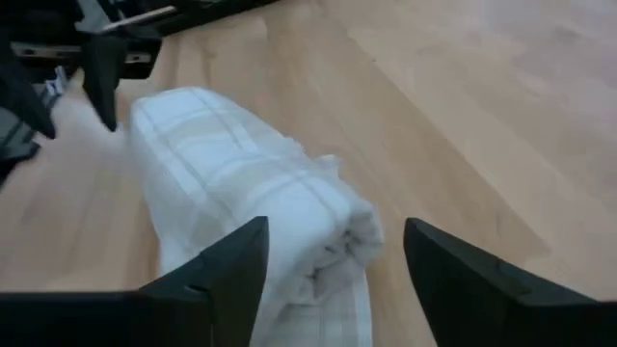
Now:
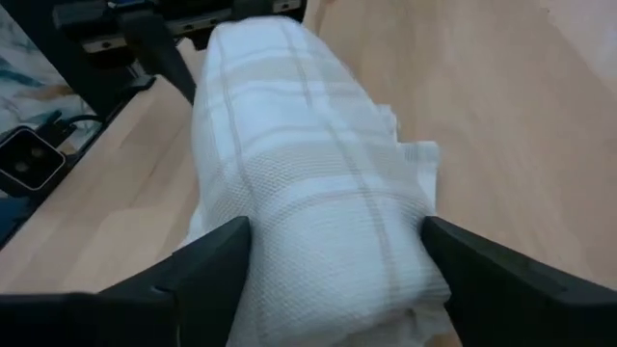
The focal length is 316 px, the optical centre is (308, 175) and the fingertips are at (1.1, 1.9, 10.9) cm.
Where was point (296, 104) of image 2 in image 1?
[231, 147]
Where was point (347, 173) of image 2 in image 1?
[283, 173]
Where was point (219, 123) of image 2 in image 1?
[177, 171]
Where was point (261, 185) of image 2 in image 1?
[230, 198]
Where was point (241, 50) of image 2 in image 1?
[169, 116]
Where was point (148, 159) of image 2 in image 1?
[67, 227]
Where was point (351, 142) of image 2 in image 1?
[279, 159]
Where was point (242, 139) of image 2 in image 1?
[203, 175]
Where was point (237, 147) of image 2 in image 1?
[201, 182]
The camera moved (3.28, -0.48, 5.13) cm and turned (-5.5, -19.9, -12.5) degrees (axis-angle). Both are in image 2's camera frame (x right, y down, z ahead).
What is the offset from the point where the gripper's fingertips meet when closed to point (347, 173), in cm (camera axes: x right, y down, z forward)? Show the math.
In image 1: (283, 173)
Lens distortion: small
Corrected for the turn = (283, 173) rotated by (5.5, 19.9, 12.5) degrees = (399, 149)
Shift in x = 399 - 347 = 52 px
Pixels from centre = 399 - 308 = 91 px
Depth = (focal length × move right - pixels from centre × move ahead) / shift = (316 × 3.28 - 91 × 5.13) / 52 = (1036.48 - 466.83) / 52 = 569.65 / 52 = 11.0 cm
Right of the camera = (x - centre x) × depth / focal length = (347 - 308) × 11.0 / 316 = 1.4 cm
Down from the camera = (y - centre y) × depth / focal length = (173 - 175) × 11.0 / 316 = -0.1 cm
From the fingertips = (right, down, depth) - fingertips = (1.4, -0.1, 11.0) - (1.1, 1.9, 10.9) = (0.3, -2.0, 0.1) cm
Is that point where the fingertips would close? maybe
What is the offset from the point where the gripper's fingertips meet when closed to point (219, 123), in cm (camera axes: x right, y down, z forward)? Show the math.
In image 1: (177, 171)
Lens distortion: small
Corrected for the turn = (177, 171) rotated by (5.5, 19.9, 12.5) degrees = (299, 127)
Shift in x = 299 - 219 = 80 px
Pixels from centre = 299 - 308 = -9 px
Depth = (focal length × move right - pixels from centre × move ahead) / shift = (316 × 3.28 - (-9) × 5.13) / 80 = (1036.48 - (-46.17)) / 80 = 1082.65 / 80 = 13.5 cm
Right of the camera = (x - centre x) × depth / focal length = (219 - 308) × 13.5 / 316 = -3.8 cm
Down from the camera = (y - centre y) × depth / focal length = (123 - 175) × 13.5 / 316 = -2.2 cm
From the fingertips = (right, down, depth) - fingertips = (-3.8, -2.2, 13.5) - (1.1, 1.9, 10.9) = (-4.9, -4.1, 2.6) cm
Is that point where the fingertips would close? no
